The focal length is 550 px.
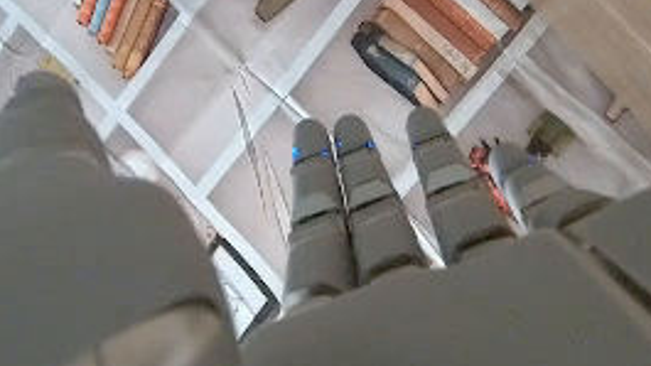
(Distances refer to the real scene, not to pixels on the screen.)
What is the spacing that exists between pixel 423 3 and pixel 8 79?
56.0 cm

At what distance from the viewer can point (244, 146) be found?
0.65 meters

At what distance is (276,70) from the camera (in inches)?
24.82

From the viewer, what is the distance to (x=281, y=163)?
0.64 meters

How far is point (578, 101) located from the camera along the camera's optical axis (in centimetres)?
56.3

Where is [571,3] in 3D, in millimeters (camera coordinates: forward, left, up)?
(462, -211, 143)

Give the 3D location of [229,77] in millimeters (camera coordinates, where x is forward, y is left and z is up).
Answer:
(646, 115, 118)

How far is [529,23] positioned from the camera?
566 millimetres

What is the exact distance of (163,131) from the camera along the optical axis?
0.67 metres

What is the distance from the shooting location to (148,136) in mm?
679

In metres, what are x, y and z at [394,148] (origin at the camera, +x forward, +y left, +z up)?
(0.601, -0.075, 0.036)

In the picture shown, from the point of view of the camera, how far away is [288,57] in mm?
626

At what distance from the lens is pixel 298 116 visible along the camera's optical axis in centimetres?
62.7
